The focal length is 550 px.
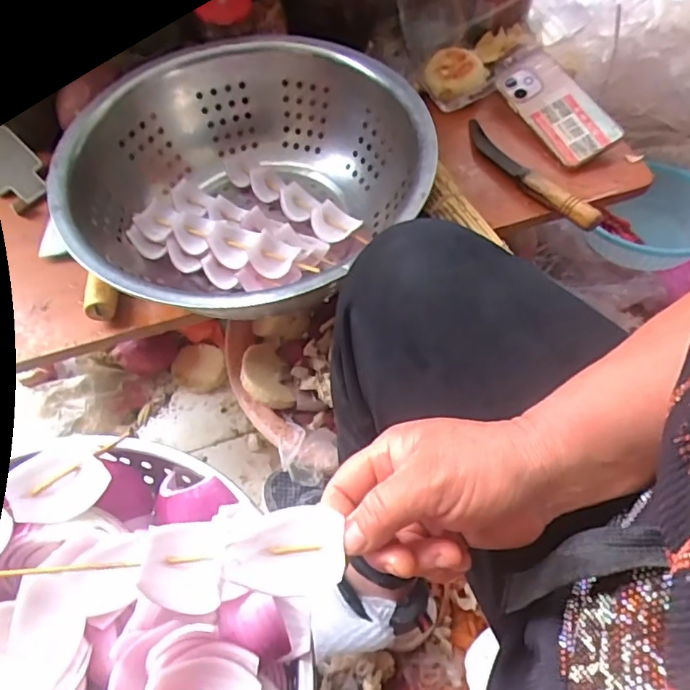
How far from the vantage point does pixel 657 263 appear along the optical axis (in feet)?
2.902

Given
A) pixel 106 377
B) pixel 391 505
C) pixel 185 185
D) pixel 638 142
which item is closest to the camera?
pixel 391 505

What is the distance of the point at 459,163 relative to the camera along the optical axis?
0.696m

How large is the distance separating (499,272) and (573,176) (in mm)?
411

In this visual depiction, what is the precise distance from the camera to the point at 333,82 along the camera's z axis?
0.644m

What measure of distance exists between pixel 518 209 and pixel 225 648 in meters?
0.538

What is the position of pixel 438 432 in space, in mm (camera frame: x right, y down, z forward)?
(48, 45, 280)

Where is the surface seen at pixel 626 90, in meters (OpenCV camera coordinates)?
(0.460, -0.416, 0.900)

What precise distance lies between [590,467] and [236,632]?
22.5cm

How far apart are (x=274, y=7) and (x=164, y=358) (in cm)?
48.5

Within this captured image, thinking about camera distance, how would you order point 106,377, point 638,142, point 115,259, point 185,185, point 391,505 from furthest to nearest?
1. point 638,142
2. point 106,377
3. point 185,185
4. point 115,259
5. point 391,505

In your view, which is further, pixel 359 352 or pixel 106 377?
pixel 106 377

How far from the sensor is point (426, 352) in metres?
0.334

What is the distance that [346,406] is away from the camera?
1.340 feet

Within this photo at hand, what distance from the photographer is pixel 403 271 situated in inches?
13.38

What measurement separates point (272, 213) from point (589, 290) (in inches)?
22.16

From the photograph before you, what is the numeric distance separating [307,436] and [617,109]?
761 mm

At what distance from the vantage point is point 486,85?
0.752 meters

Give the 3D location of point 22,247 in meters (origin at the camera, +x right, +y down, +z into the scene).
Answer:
(-0.364, -0.110, 0.622)

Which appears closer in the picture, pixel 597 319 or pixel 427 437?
pixel 427 437

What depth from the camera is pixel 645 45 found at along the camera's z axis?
89.1cm

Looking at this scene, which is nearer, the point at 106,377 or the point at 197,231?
the point at 197,231

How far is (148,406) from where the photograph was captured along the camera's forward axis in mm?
828
